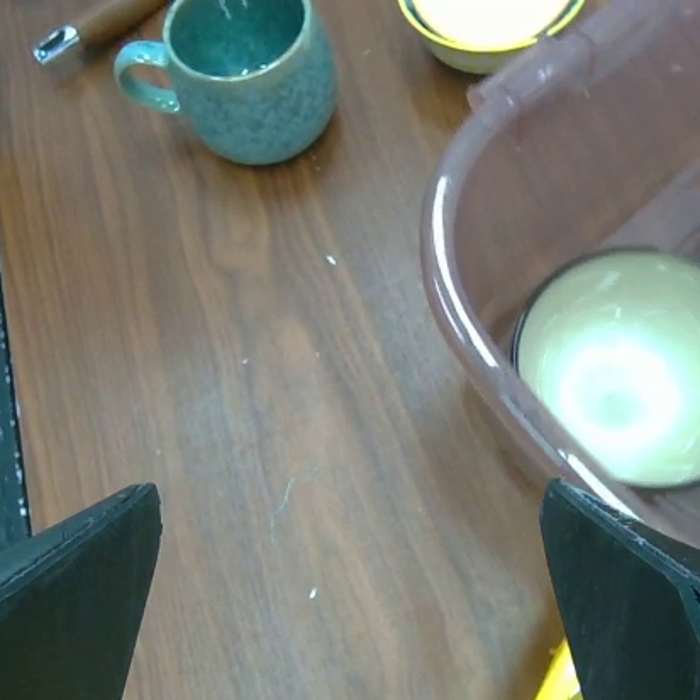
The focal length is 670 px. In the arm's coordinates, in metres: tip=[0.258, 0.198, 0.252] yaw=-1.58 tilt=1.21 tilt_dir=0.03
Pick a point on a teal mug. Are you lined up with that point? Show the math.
Teal mug: pixel (226, 41)
Going straight down, the gripper lands at: (397, 586)
Gap right in the image ≈ -0.105 m
Gap up in the image ≈ 0.350 m
Image right, in the arm's axes = (cos(yaw), sin(yaw)) = (cos(-1.58), sin(-1.58)) = (-0.009, -1.000)
Image up, in the arm's axes = (-sin(yaw), cos(yaw)) = (1.000, -0.009)
Move = gap right · image right + gap up · image up = -0.105 · (-0.009, -1.000) + 0.350 · (1.000, -0.009) = (0.351, 0.102) m
Goal = tip + move = (0.258, 0.198) + (0.351, 0.102) = (0.609, 0.300) m
Length of the move = √(0.351² + 0.102²) = 0.366 m
Lined up (within 0.02 m)? 0.366 ≥ 0.02, so no
